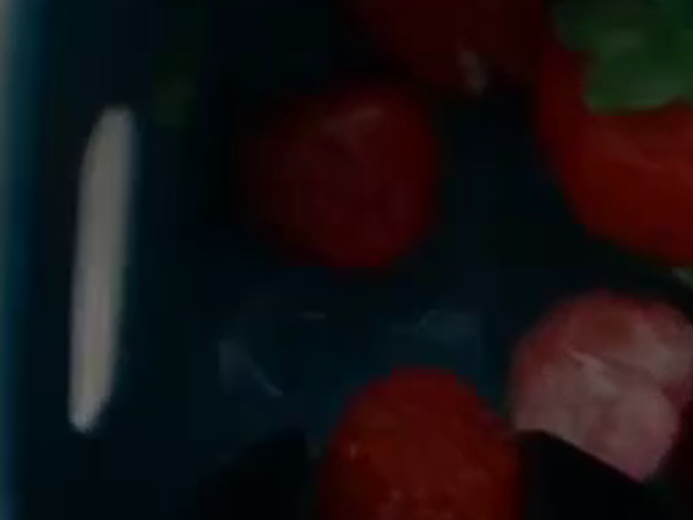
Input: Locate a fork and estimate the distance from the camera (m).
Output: fork not found
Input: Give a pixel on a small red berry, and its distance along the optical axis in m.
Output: (413, 470), 0.096 meters
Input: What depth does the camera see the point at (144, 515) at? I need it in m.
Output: approx. 0.101 meters
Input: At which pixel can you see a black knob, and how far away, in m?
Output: can't see any black knob
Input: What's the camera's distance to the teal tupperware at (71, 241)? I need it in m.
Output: approx. 0.076 meters
